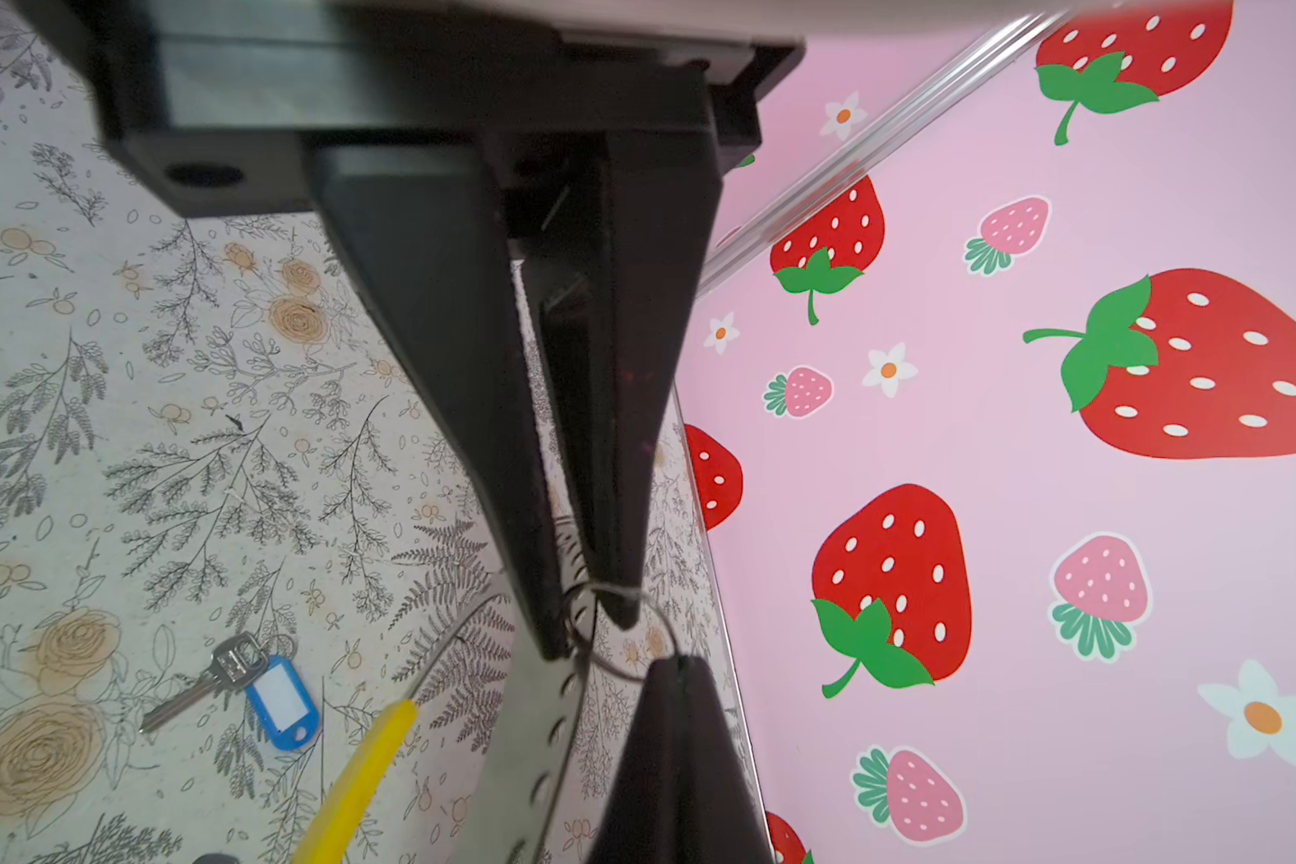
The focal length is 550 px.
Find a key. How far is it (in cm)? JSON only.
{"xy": [241, 662], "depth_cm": 29.3}
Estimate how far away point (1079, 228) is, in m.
0.582
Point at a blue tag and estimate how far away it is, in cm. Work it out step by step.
Location: (285, 709)
Endpoints: (265, 673), (305, 745)
Apparent size = sqrt((305 - 265)^2 + (745 - 673)^2) = 82 px
Physical size ≈ 4.2 cm
Distance = focal length * physical size / apparent size = 550 * 4.2 / 82 = 28.2 cm
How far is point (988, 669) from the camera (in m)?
0.505
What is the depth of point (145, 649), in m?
0.269
